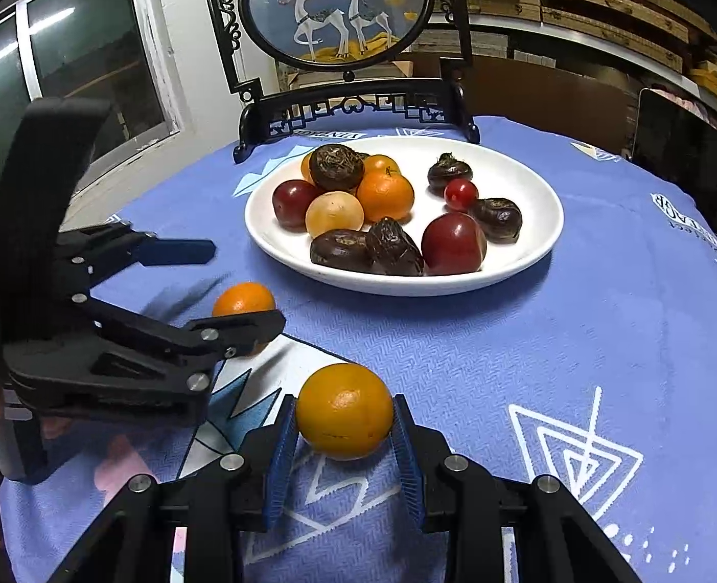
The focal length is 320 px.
Checking the point at (403, 305) against the point at (318, 180), the one with less depth is the point at (403, 305).
In camera coordinates, the point at (537, 426) has a depth of 12 centimetres.
The point at (248, 489) has a depth from the camera of 6 centimetres.
The depth of the point at (189, 299) exceeds that of the point at (392, 254) by 5 centimetres.
The direct distance between the point at (189, 299) and the point at (403, 305) works out to 16 centimetres.
